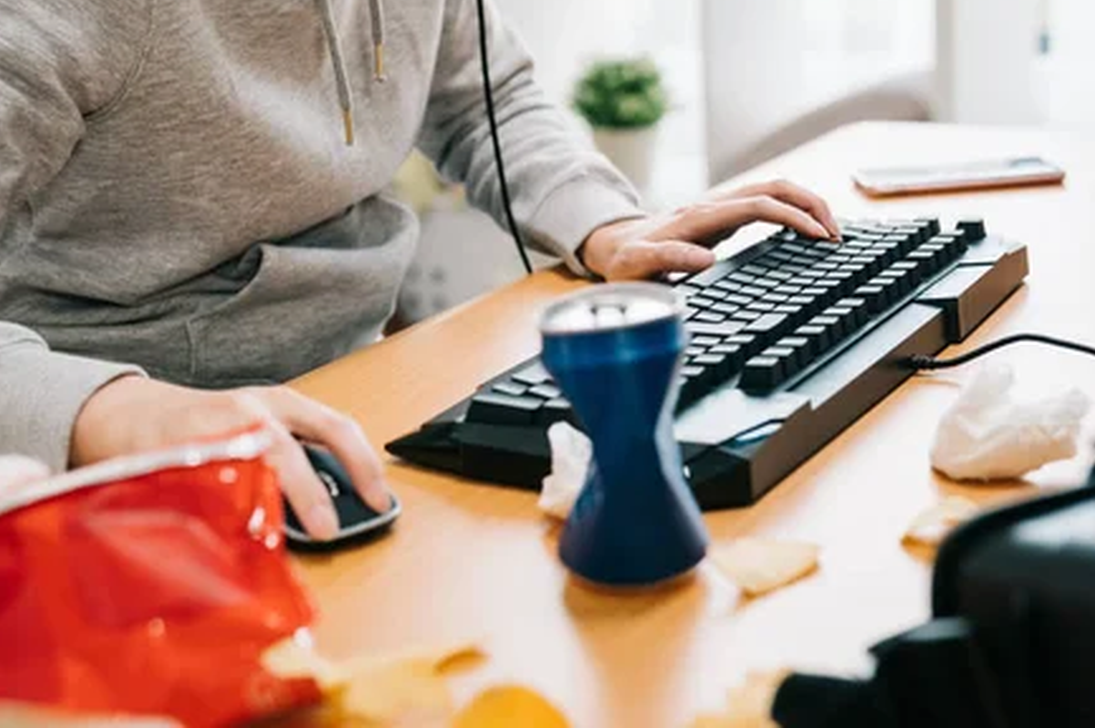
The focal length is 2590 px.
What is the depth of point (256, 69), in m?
1.636
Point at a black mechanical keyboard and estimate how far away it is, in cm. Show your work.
Location: (762, 355)
Endpoints: (398, 456), (1025, 259)
Size in the image = sqrt((1025 - 398)^2 + (456 - 259)^2) = 657 px
Physical size: about 34.4 cm
Distance = focal length * physical size / size in the image = 2590 * 34.4 / 657 = 135.6 cm
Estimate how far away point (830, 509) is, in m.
1.238
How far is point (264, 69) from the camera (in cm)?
164.1
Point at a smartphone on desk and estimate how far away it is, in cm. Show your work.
Location: (957, 175)
Endpoints: (853, 183), (1060, 170)
Size in the image = sqrt((1060 - 853)^2 + (183 - 170)^2) = 207 px
Physical size: about 14.5 cm
Distance = focal length * physical size / size in the image = 2590 * 14.5 / 207 = 181.4 cm
